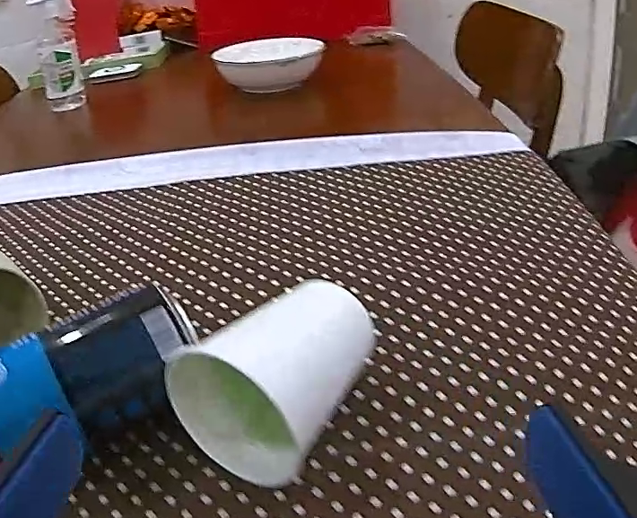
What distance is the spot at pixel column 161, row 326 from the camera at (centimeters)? 25.9 cm.
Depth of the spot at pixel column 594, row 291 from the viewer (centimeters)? 34.5 cm.
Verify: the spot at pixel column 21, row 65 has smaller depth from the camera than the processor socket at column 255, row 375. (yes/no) No processor socket in this image.
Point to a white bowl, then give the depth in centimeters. column 269, row 62, 73.4 cm
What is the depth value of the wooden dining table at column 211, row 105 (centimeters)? 74.0 cm.
